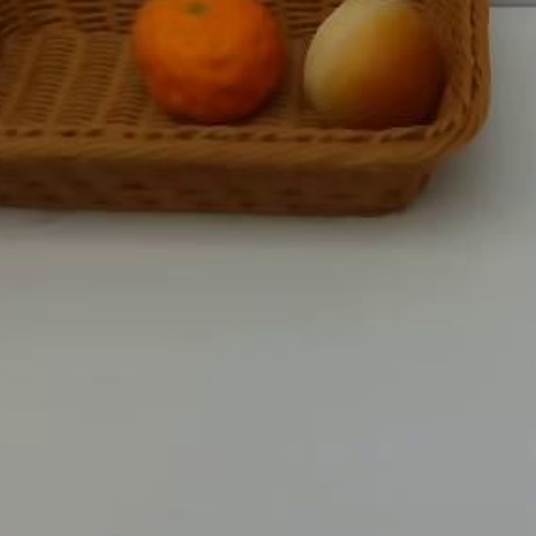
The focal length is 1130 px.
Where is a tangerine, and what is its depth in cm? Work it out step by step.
Position in the image: (205, 36)
Edge pixels: (143, 73), (278, 28)
Apparent size = sqrt((278 - 143)^2 + (73 - 28)^2) = 142 px
Real size ≈ 7.2 cm
Depth = focal length * real size / apparent size = 1130 * 7.2 / 142 = 57.3 cm
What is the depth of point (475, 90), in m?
0.527
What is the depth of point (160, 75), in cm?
56.2
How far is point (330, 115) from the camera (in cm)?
54.5
